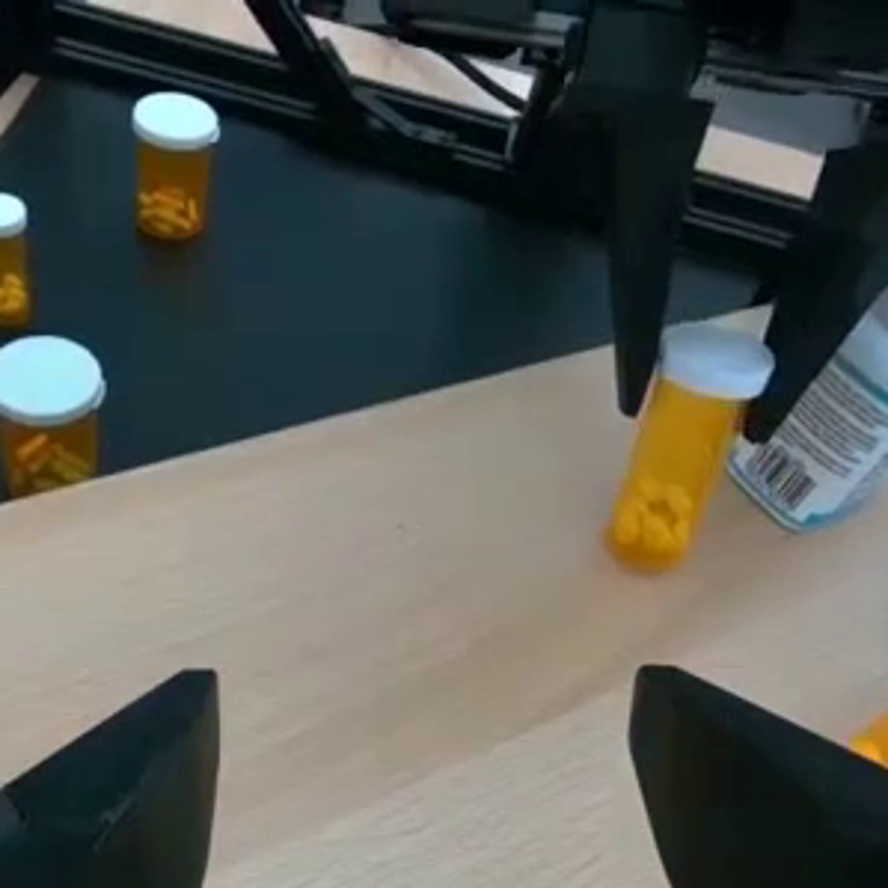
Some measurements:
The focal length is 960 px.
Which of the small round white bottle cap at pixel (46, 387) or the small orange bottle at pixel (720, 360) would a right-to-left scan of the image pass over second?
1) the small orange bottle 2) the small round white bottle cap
2) the small round white bottle cap
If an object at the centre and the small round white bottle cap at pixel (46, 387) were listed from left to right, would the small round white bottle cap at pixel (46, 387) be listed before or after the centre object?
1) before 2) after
1) before
